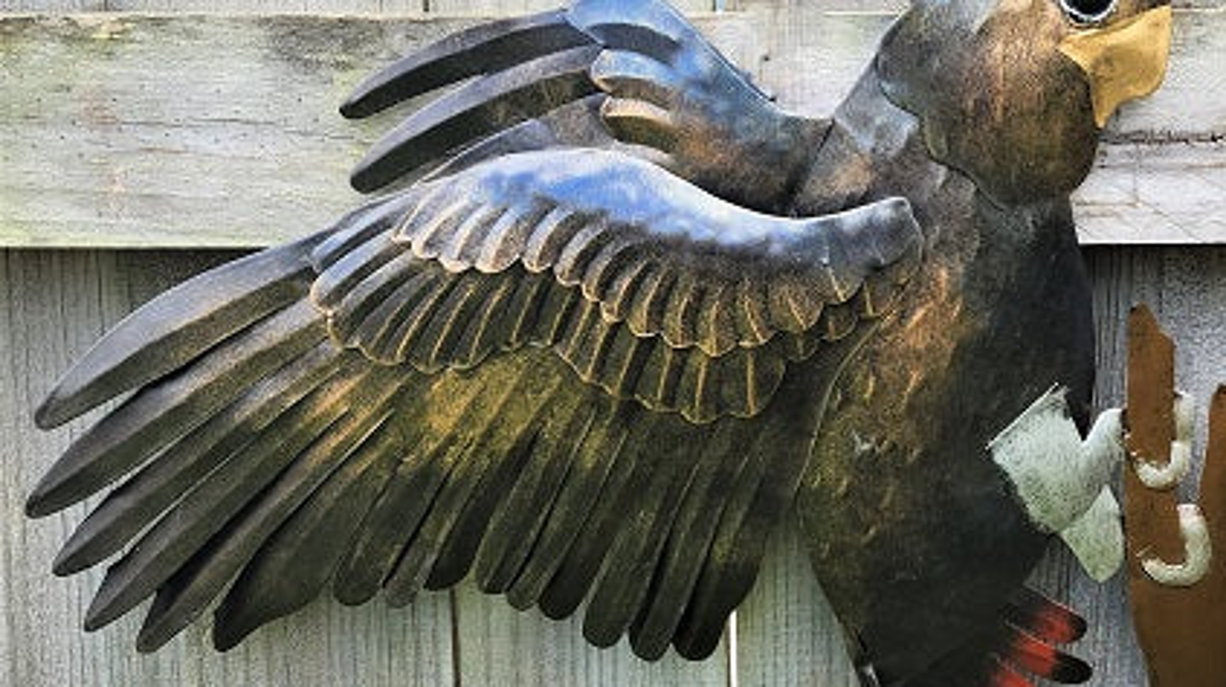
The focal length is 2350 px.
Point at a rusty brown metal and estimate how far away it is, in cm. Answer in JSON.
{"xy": [1186, 613], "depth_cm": 83.1}
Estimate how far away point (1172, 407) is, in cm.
82.1
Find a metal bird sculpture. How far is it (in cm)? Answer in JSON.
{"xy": [737, 265], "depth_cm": 75.2}
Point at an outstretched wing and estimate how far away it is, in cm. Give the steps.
Position in the image: (473, 401)
Edge pixels: (30, 505), (908, 271)
Size in the image = sqrt((908 - 30)^2 + (505 - 271)^2) = 909 px
Physical size ≈ 29.7 cm
Depth = focal length * physical size / size in the image = 2350 * 29.7 / 909 = 76.8 cm
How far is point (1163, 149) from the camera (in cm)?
81.0
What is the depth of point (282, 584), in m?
0.792
